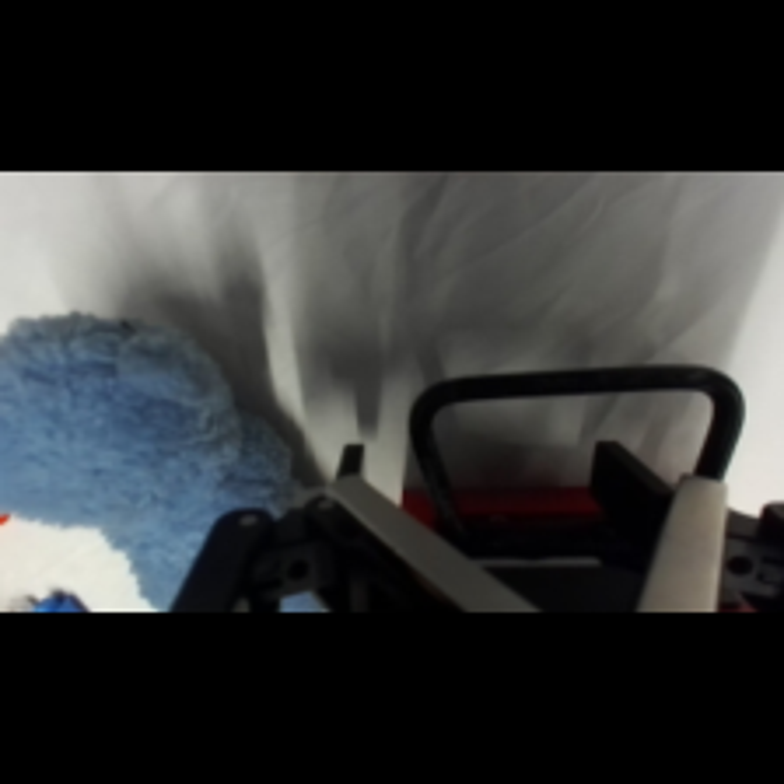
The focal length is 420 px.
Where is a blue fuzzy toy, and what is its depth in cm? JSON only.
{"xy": [127, 432], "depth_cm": 10.6}
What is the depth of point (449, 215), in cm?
13.7
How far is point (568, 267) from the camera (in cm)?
14.2
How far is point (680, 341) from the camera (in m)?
0.151
